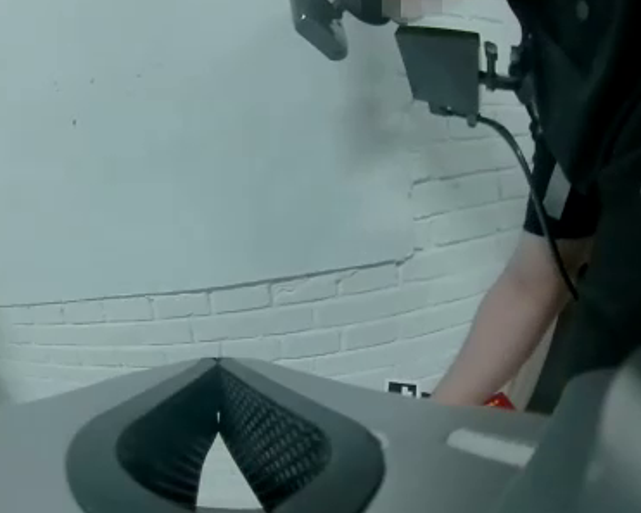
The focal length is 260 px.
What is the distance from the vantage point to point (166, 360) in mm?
464

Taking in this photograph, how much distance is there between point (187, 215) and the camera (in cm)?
39.1

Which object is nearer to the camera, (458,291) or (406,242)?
(406,242)

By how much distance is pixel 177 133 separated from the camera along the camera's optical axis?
0.350 meters

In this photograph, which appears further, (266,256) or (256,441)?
(266,256)

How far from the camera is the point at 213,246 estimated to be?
0.415 m

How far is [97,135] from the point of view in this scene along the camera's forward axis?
313mm

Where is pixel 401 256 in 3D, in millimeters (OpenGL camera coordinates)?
(147, -1, -494)

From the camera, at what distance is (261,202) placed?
0.413 m

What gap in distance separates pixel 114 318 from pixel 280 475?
530 millimetres

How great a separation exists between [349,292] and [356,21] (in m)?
0.477

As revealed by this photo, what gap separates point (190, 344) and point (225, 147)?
1.260 ft

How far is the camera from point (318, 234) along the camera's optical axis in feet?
1.470

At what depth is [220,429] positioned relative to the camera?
0.319ft

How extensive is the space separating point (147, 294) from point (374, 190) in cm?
45.3

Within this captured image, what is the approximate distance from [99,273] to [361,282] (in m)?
0.505

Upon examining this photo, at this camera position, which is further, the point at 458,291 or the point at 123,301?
the point at 458,291

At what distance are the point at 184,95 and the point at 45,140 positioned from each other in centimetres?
30.5

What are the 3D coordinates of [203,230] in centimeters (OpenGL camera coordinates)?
(-19.4, 4.3, -40.4)

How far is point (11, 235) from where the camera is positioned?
0.306 meters

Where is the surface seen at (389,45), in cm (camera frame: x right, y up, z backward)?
(14.4, 35.3, -39.1)
